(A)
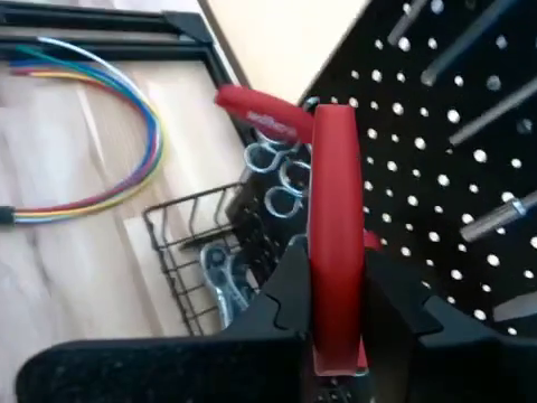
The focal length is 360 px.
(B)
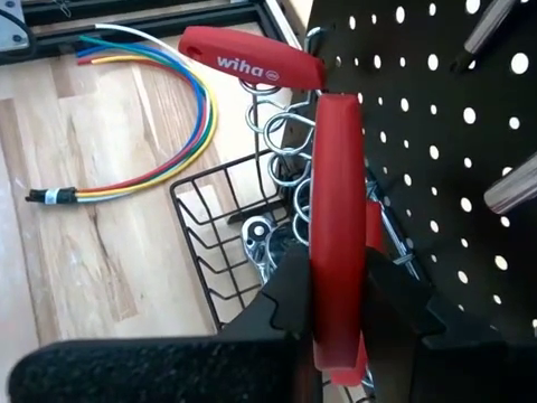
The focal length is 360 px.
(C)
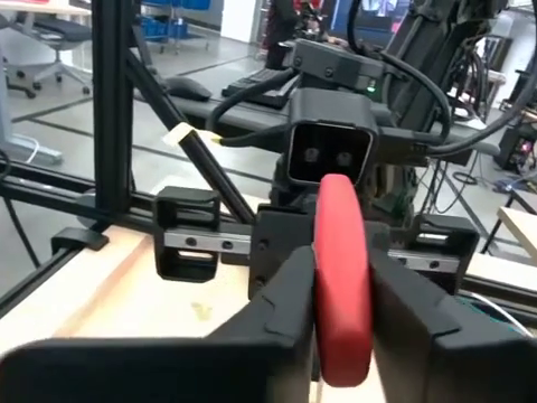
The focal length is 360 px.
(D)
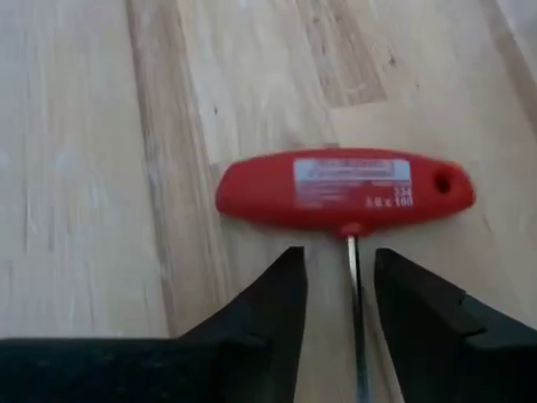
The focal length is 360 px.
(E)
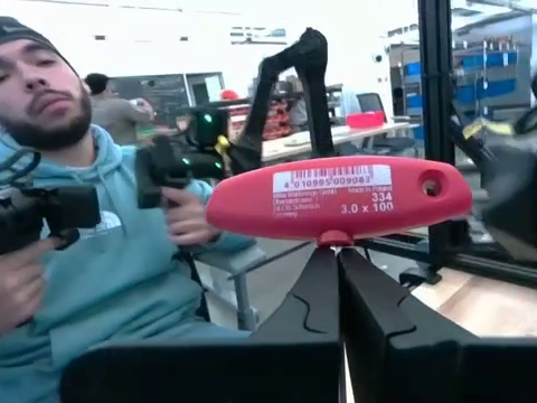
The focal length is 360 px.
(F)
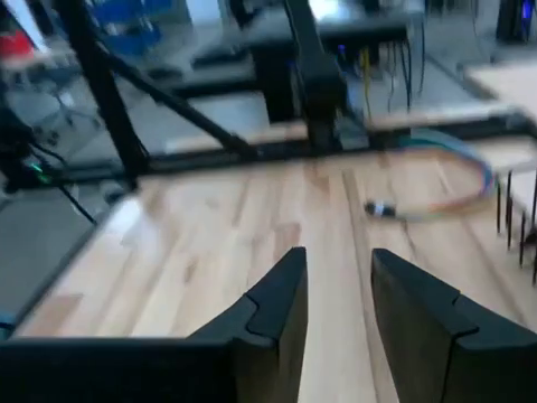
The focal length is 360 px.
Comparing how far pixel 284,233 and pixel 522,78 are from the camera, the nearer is pixel 284,233.
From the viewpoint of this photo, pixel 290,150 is 679 millimeters away.
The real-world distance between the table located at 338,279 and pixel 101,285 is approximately 300 millimeters.
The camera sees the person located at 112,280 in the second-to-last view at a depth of 650 millimeters.
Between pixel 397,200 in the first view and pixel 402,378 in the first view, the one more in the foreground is pixel 402,378 in the first view.
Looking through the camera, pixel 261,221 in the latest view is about 532 millimeters away.
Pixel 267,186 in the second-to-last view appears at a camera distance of 113 millimeters.
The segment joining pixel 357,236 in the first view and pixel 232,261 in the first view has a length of 304 millimeters.
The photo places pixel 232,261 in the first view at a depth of 382 millimeters.
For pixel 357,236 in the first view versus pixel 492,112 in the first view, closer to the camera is pixel 357,236 in the first view.
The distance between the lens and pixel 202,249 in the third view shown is 208 millimeters.
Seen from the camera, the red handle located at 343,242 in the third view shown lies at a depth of 94 millimeters.
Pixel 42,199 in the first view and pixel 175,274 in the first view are 152 millimeters apart.
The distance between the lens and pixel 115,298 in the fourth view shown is 87 millimeters.
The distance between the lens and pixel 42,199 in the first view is 391 millimeters.
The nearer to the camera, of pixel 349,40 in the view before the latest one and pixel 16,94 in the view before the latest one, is pixel 16,94 in the view before the latest one.
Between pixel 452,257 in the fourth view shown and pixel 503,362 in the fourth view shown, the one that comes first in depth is pixel 503,362 in the fourth view shown.
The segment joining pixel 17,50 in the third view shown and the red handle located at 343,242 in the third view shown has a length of 4065 millimeters.
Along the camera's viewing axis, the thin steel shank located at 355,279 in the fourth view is 91 millimeters out.
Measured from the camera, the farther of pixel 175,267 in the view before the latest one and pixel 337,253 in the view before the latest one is pixel 175,267 in the view before the latest one.
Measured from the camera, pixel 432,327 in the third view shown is 60 millimeters away.
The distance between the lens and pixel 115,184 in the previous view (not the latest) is 677 millimeters.
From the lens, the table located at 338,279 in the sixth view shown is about 406 millimeters away.
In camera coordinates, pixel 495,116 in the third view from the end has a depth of 107 millimeters.
